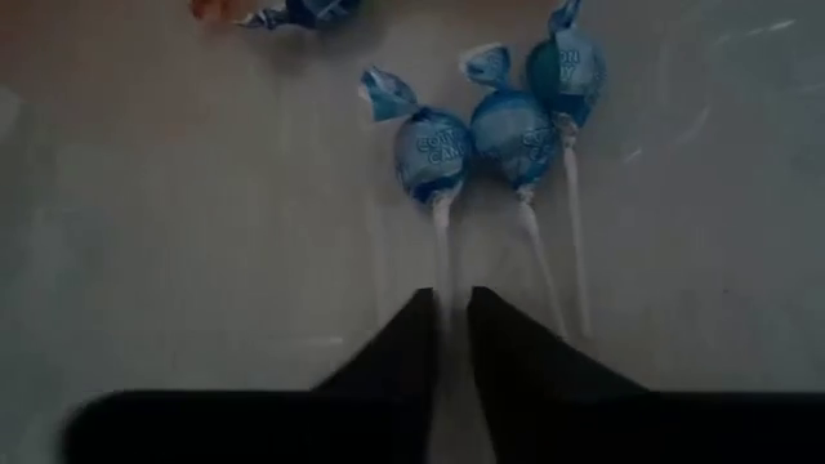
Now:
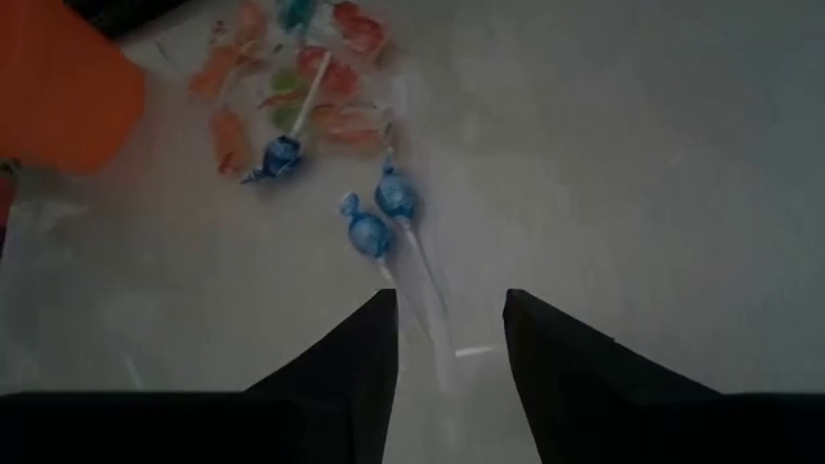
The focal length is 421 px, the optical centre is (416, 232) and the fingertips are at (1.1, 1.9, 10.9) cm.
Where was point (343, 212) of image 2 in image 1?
[474, 74]
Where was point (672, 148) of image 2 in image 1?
out of view
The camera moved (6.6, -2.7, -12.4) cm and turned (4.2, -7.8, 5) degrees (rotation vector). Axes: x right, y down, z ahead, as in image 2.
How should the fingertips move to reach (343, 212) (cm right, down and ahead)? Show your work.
In image 1: (474, 74)
Lens distortion: small
Corrected for the turn = (474, 74) rotated by (-4.2, 7.8, -5) degrees = (519, 98)
Shift in x = 519 - 343 = 176 px
Pixels from centre = 519 - 416 = 103 px
Depth = (focal length * move right - pixels from centre * move ahead) / shift = (421 * 6.6 - 103 * (-12.4)) / 176 = (2778.6 - (-1277.2)) / 176 = 4055.8 / 176 = 23.0 cm
Right of the camera = (x - centre x) * depth / focal length = (343 - 416) * 23.0 / 421 = -4.0 cm
Down from the camera = (y - centre y) * depth / focal length = (212 - 232) * 23.0 / 421 = -1.1 cm
Offset = (right, down, depth) - fingertips = (-4.0, -1.1, 23.0) - (1.1, 1.9, 10.9) = (-5.1, -3.0, 12.1) cm
Between the fingers? no
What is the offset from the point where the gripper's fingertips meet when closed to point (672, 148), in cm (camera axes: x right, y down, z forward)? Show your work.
In image 1: out of view, so can't triangulate
Depth ~ 19.0 cm
Right of the camera = (x - centre x) * depth / focal length = (672 - 416) * 19.0 / 421 = 11.6 cm
Down from the camera = (y - centre y) * depth / focal length = (148 - 232) * 19.0 / 421 = -3.8 cm
Offset = (right, down, depth) - fingertips = (11.6, -3.8, 19.0) - (1.1, 1.9, 10.9) = (10.5, -5.7, 8.1) cm
Between the fingers? no
